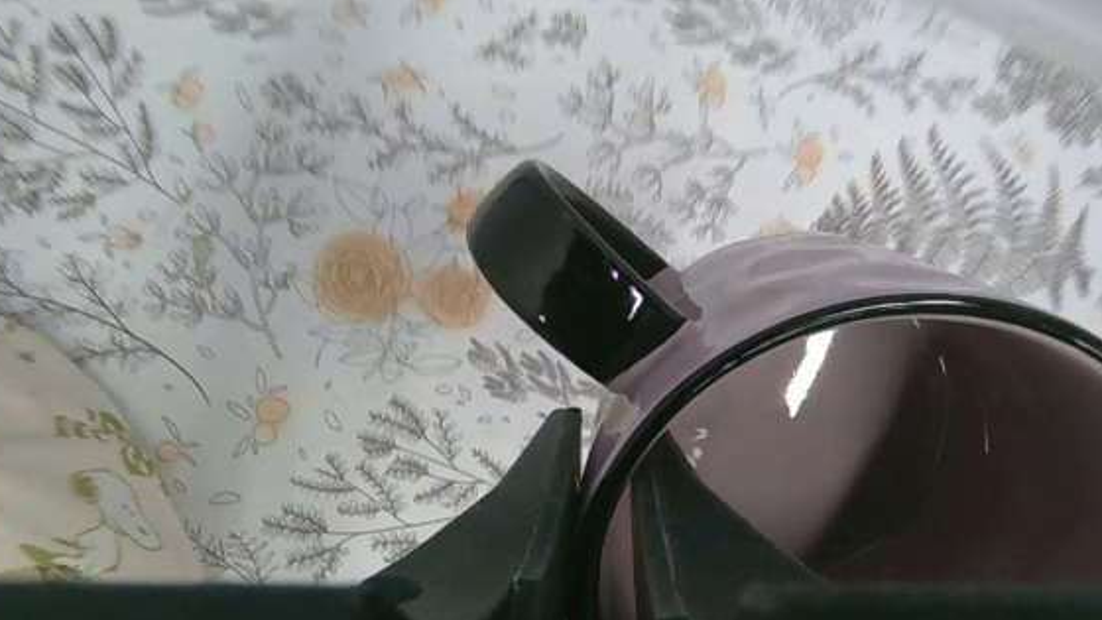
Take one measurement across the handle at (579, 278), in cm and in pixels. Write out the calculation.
Physical span ~ 3.1 cm
Edge pixels: (487, 198), (656, 345)
Apparent span = sqrt((656 - 487)**2 + (345 - 198)**2) = 224 px
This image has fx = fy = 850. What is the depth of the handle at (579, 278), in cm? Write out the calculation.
Distance = focal length * physical span / apparent span = 850 * 3.1 / 224 = 11.8 cm
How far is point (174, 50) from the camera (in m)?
0.358
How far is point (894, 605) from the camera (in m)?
0.033
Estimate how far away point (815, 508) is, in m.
0.168
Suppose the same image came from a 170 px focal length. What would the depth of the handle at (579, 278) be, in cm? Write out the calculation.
Distance = focal length * physical span / apparent span = 170 * 3.1 / 224 = 2.4 cm
